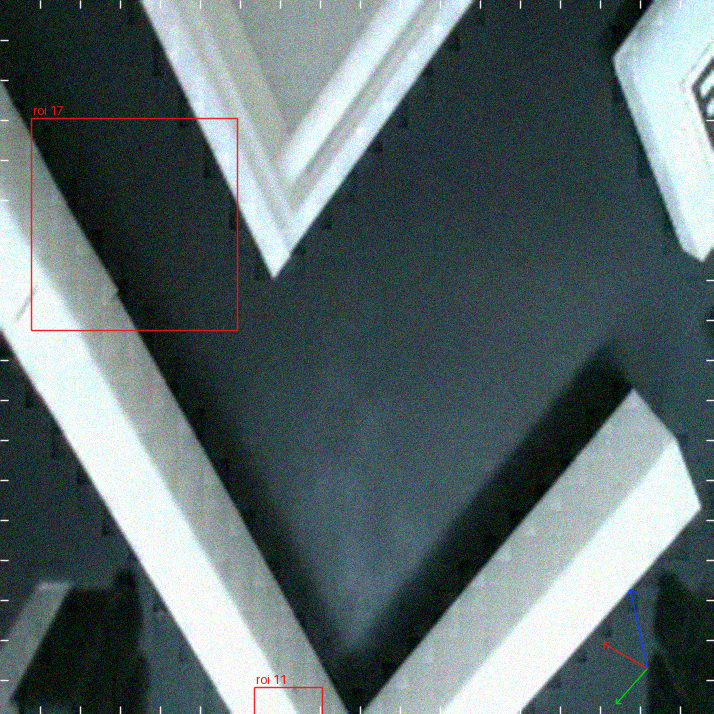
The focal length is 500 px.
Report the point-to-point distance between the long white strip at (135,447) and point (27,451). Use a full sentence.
From the long white strip at (135,447) to point (27,451) it is 66 millimeters.
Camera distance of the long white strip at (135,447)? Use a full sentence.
The long white strip at (135,447) sits 180 millimeters from the camera.
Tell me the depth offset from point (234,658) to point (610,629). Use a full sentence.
From the camera, point (610,629) is more distant than point (234,658) by 38 millimeters.
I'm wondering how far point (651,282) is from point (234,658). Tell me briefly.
The 3D distance between point (234,658) and point (651,282) comes to 187 millimeters.
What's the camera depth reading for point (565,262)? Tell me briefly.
The range from the camera to point (565,262) is 203 millimeters.
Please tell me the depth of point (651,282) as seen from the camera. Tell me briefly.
Looking through the camera, point (651,282) is about 205 millimeters away.
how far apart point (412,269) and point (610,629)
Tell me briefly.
The Euclidean distance from point (412,269) to point (610,629) measures 134 millimeters.
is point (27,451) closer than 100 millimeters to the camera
nope
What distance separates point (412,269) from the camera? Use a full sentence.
As far as I can tell, point (412,269) is 201 millimeters from the camera.
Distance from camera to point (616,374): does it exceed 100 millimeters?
yep
